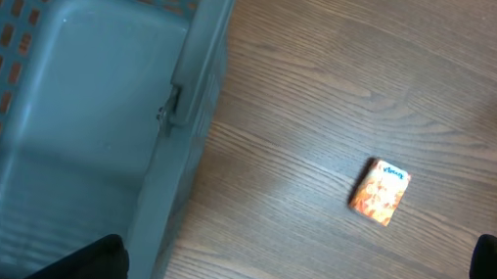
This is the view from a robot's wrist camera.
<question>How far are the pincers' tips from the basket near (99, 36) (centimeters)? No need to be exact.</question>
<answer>43 centimeters</answer>
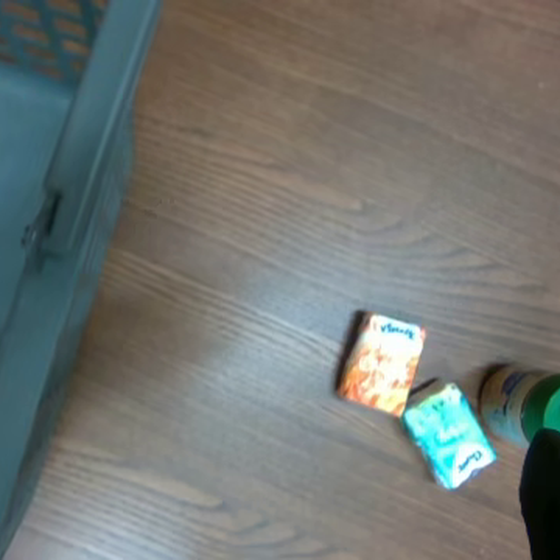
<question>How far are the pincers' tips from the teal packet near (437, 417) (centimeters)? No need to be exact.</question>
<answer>37 centimeters</answer>
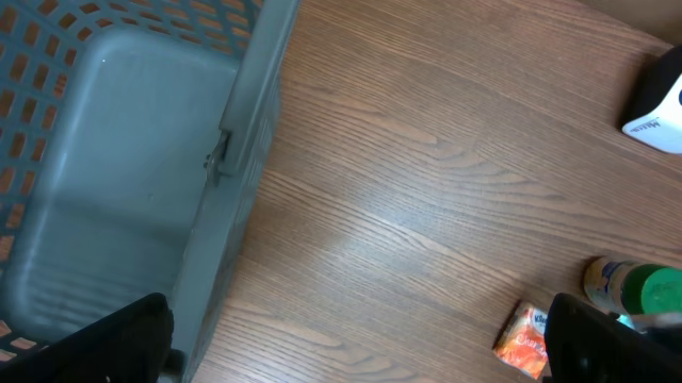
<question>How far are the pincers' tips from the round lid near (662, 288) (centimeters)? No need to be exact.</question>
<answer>44 centimeters</answer>
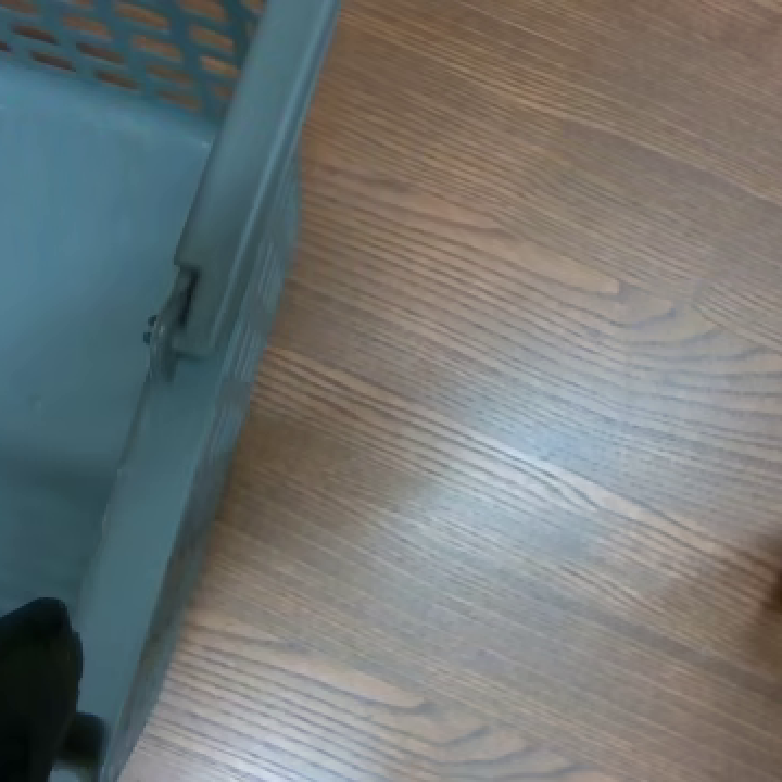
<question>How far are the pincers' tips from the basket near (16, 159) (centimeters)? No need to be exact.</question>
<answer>43 centimeters</answer>
